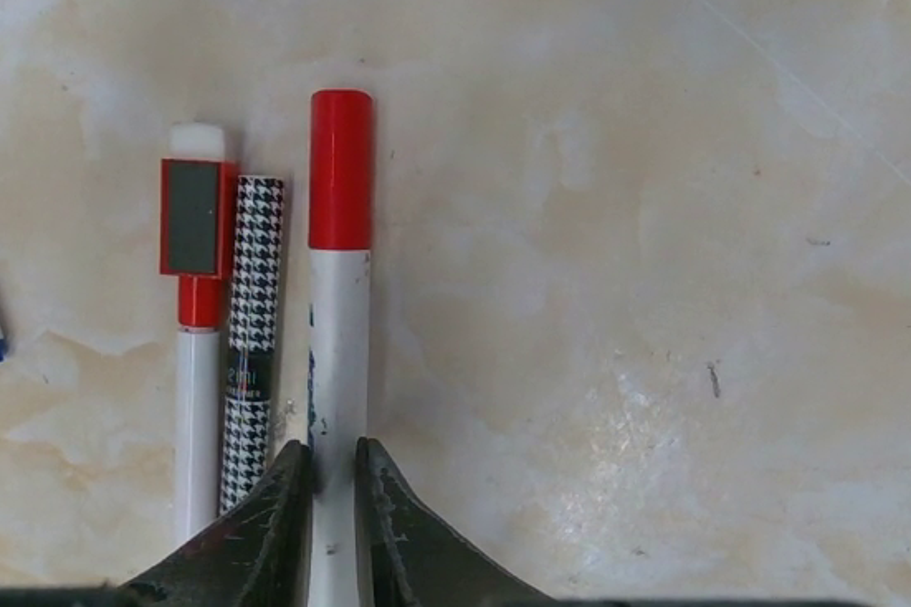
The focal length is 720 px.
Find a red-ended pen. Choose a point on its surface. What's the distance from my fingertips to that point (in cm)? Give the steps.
Where the fingertips would meet: at (335, 456), depth ≈ 14.9 cm
Red-ended pen: at (341, 108), depth ≈ 13.8 cm
Ahead = object depth − fingertip depth = 13.8 − 14.9 = -1.1 cm
Right of the fingertips ≈ 0.1 cm
Down from the fingertips ≈ -6.8 cm
Straight-line distance = √(ahead² + right² + down²) = √((-1.1)² + 0.1² + (-6.8)²) = 6.9 cm
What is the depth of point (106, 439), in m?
0.17
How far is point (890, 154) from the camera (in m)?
0.13
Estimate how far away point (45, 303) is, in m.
0.16
